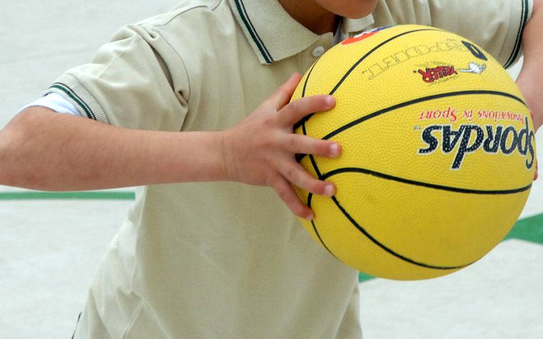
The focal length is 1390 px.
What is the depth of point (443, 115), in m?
1.23
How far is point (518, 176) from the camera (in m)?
1.27
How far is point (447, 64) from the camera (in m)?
1.27
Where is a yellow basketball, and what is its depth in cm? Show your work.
Pixel: (417, 151)
Opposite edges: (410, 25), (423, 278)
Size in pixels = sqrt((423 - 410)**2 + (278 - 25)**2) = 253 px
Real size ~ 22.8 cm
Depth = focal length * real size / size in pixels = 1390 * 22.8 / 253 = 125.3 cm
